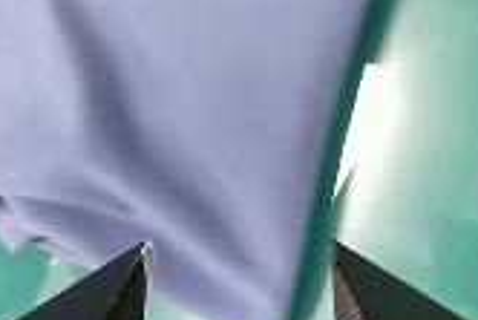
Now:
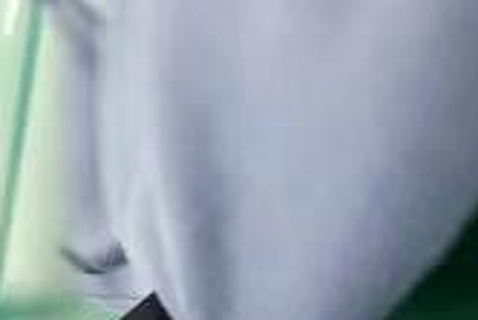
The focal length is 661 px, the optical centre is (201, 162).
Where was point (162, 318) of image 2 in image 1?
on the gripper
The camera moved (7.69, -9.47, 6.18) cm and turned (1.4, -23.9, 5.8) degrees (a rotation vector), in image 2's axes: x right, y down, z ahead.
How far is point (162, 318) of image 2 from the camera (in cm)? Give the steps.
In image 1: it moves with the camera, so can't triangulate
Estimated depth ≈ 12.1 cm
